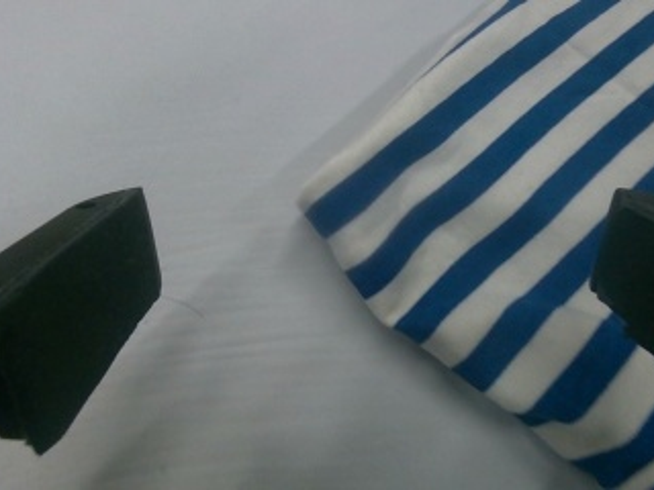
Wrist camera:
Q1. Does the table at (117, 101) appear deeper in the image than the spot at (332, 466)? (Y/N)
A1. Y

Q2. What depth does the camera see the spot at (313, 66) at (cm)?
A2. 15.5 centimetres.

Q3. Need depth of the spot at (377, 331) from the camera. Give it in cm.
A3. 12.0 centimetres.

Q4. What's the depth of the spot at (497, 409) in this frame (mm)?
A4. Approximately 114 millimetres.

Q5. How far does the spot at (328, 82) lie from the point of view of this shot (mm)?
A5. 152 millimetres from the camera.

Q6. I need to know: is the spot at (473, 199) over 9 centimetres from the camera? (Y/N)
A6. Y

